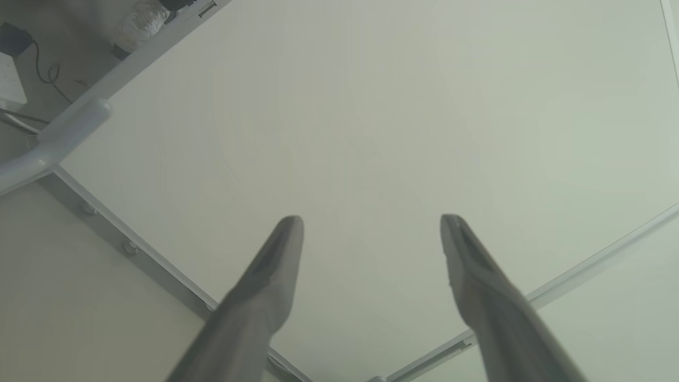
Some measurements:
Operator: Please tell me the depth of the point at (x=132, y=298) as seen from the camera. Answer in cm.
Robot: 73.8 centimetres
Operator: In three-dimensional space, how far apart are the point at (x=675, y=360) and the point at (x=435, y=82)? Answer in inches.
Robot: 52.8 inches
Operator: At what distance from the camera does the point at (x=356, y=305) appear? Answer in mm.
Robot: 858 millimetres
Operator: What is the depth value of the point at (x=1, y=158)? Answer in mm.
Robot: 672 millimetres
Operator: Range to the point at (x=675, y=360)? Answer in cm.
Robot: 105.8 centimetres
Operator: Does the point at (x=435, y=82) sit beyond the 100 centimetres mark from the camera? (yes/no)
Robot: No
